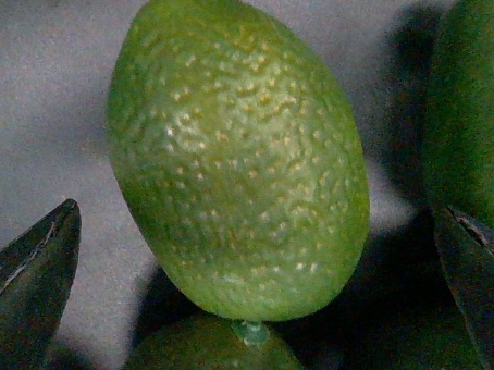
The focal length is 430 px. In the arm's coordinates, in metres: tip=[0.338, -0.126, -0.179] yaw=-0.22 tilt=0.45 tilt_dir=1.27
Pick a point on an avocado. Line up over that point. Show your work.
Avocado: pixel (239, 150)
Going straight down, the gripper lands at: (256, 218)
Error right in the picture ≈ -0.006 m
Error up in the picture ≈ 0.018 m
Picture right, in the arm's axes = (cos(yaw), sin(yaw)) = (cos(-0.22), sin(-0.22)) = (0.976, -0.218)
Picture up, in the arm's axes = (-sin(yaw), cos(yaw)) = (0.218, 0.976)
Move = error right × picture right + error up × picture up = -0.006 × (0.976, -0.218) + 0.018 × (0.218, 0.976) = (-0.002, 0.019) m
New position = tip + move = (0.338, -0.126) + (-0.002, 0.019) = (0.336, -0.107) m
Distance to move = √((-0.002)² + 0.019²) = 0.019 m
Lined up to begin with (within 0.02 m)? 0.019 < 0.02, so yes
